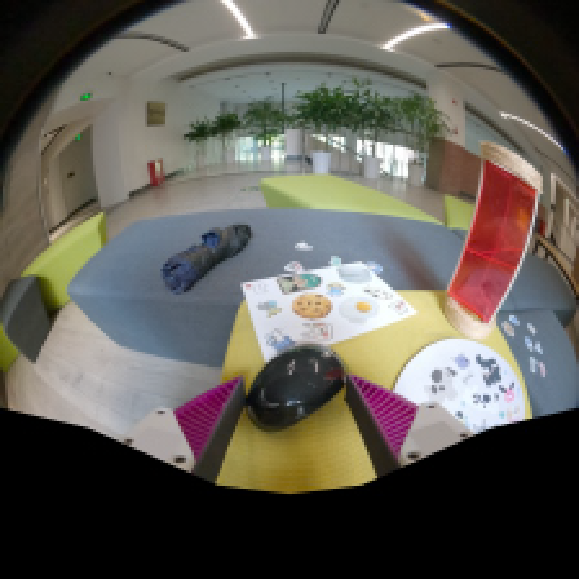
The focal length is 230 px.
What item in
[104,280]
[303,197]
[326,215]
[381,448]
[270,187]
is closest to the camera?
[381,448]

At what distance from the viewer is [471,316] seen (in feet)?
0.749

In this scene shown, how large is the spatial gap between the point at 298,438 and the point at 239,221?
62.0 centimetres

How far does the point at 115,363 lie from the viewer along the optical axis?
25.60 inches

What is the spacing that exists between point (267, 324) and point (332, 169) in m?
4.536

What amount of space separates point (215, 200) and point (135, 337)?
2.084 metres

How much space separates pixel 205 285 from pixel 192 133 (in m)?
6.069

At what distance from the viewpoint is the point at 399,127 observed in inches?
108.67

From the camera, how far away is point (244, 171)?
3.824 m

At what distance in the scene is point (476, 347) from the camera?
0.211 metres

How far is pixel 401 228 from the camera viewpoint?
2.036ft

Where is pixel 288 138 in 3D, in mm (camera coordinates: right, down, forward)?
(-36, -3194, 4021)

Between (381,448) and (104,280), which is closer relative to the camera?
(381,448)

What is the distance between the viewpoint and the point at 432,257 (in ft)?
1.613

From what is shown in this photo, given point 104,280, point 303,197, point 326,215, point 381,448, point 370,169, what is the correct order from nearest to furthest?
1. point 381,448
2. point 104,280
3. point 326,215
4. point 303,197
5. point 370,169

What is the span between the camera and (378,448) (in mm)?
75

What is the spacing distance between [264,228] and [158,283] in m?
0.314

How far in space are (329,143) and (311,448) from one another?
187.49 inches

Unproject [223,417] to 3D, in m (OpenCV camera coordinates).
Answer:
(-0.034, 0.066, 0.100)

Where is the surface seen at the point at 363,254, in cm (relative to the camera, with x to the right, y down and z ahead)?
(16.4, -7.7, 48.5)

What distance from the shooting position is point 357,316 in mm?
274

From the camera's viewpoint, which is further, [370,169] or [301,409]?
[370,169]
